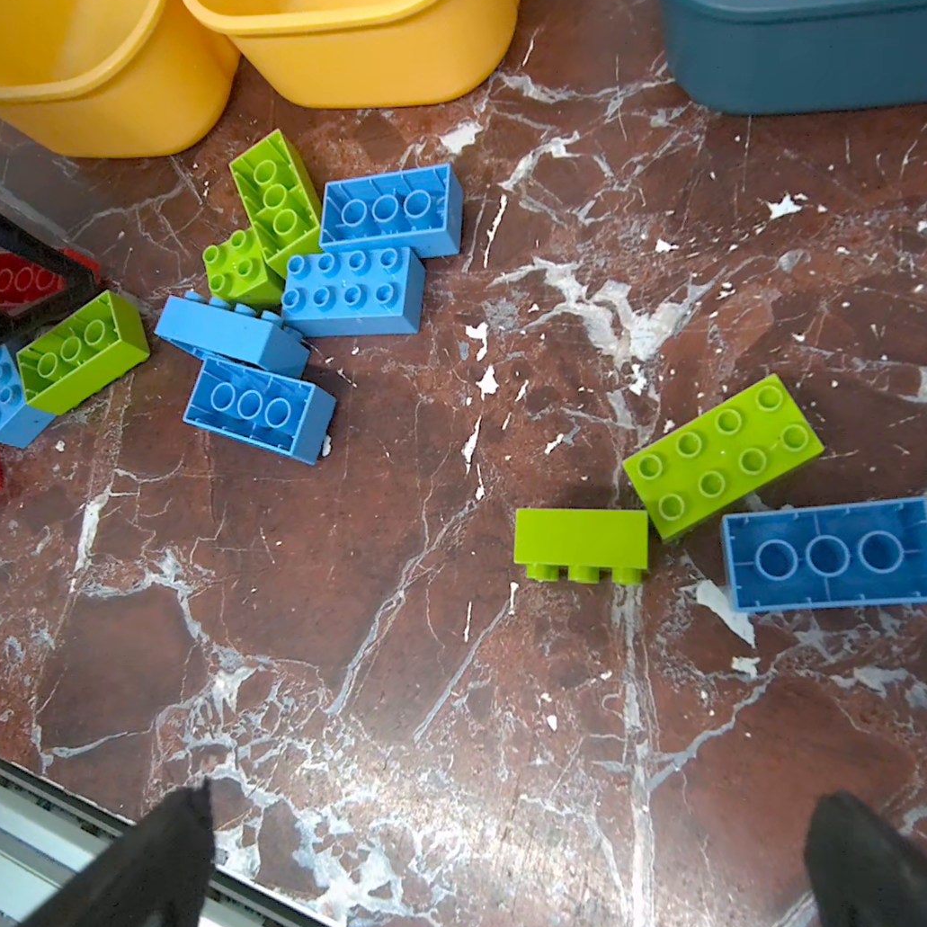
If horizontal pixel positions are counted from the image's right edge, is the green brick near 749,440's value smaller or larger than the gripper's?
Smaller.
As the camera sees it, on which side, right or left, is the green brick near 749,440 free to be touched without a sideways swipe also catching the blue lego near 269,410?
Right.
If you packed items into a bag while scanning the picture left to right, would the blue lego near 269,410 go in after the blue brick near 833,556?
No.
Suppose the image is rotated 180 degrees. Which of the blue lego near 269,410 or the blue brick near 833,556 would end up nearer the top edge?
The blue brick.
With y pointing up, when moving the mouse from the blue lego near 269,410 to the blue brick near 833,556, is the vertical offset positive or negative?
Negative.
